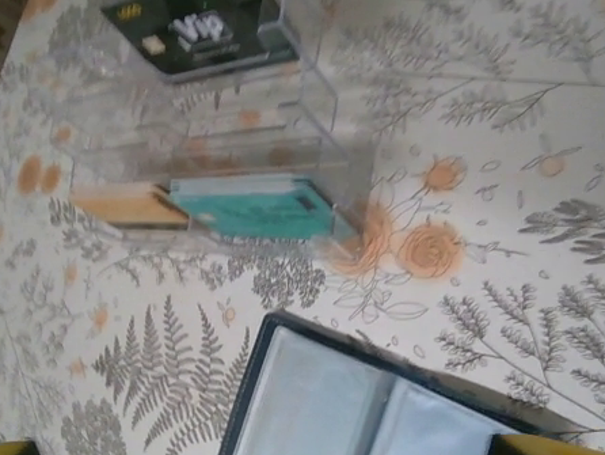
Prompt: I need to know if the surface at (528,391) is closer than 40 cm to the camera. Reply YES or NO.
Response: YES

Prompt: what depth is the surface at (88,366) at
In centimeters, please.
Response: 37.7 cm

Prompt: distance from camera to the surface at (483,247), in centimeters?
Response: 25.0 cm

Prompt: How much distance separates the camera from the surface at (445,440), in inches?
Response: 8.9 in

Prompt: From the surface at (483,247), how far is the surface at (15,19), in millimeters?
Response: 646 mm

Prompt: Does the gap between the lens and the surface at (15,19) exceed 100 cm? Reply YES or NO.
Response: NO

